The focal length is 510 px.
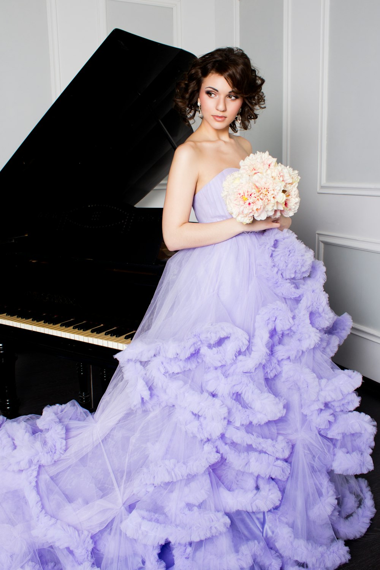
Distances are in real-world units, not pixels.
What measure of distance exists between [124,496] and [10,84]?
397 centimetres

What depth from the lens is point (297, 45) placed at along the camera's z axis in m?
4.06

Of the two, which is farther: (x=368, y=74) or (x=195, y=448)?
(x=368, y=74)

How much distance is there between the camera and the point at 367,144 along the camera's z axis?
11.2 ft

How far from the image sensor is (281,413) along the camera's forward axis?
71.0 inches

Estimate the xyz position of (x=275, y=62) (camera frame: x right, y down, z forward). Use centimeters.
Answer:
(74, -192, 443)

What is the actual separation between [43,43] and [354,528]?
14.9 feet

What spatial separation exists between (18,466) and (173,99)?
183cm

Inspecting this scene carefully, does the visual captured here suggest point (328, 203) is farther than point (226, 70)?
Yes

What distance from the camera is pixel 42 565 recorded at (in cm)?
183

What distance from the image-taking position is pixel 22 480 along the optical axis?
74.2 inches

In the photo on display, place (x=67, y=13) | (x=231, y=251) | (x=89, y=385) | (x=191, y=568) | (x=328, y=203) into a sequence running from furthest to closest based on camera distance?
(x=67, y=13) > (x=328, y=203) > (x=89, y=385) > (x=231, y=251) > (x=191, y=568)

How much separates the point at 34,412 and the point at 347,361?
228 cm

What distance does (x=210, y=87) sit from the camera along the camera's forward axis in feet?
7.02

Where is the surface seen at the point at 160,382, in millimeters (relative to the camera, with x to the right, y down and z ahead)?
(-107, 353, 1861)

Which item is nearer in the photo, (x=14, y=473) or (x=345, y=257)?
(x=14, y=473)

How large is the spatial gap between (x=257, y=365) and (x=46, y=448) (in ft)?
2.80

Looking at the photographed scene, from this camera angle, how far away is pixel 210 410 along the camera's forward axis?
69.7 inches

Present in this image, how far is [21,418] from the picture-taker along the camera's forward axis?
2.27 m

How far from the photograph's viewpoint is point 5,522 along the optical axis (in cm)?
185

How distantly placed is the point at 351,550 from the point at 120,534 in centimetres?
98

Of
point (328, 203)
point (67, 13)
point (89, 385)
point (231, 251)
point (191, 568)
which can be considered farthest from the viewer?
point (67, 13)

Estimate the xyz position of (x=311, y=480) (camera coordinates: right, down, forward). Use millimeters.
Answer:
(441, 711, 1864)
